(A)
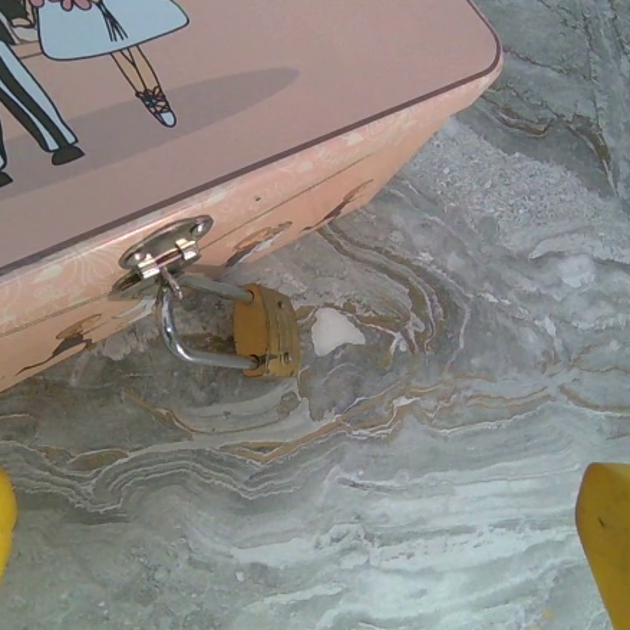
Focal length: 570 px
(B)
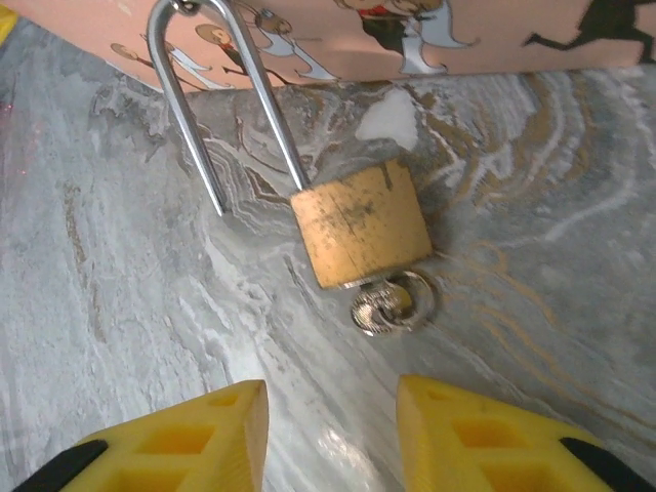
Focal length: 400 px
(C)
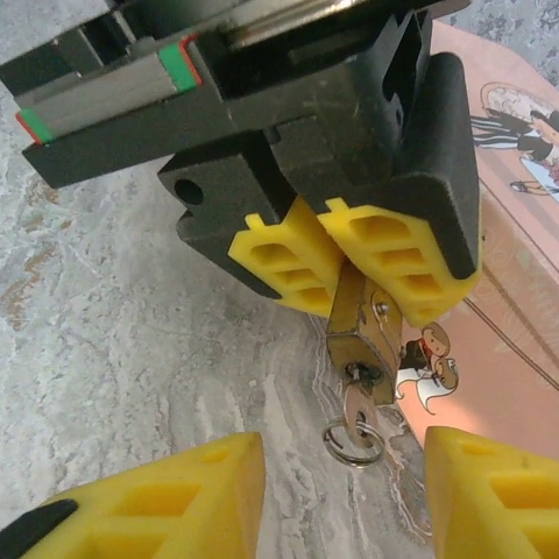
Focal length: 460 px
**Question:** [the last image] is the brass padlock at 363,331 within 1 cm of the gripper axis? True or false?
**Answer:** False.

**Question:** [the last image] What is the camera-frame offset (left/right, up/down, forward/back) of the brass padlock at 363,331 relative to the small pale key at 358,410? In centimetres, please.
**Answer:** 0.1 cm to the right / 1.8 cm up / 0.4 cm back.

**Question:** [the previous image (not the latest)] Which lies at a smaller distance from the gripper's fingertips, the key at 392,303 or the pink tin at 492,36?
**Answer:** The key.

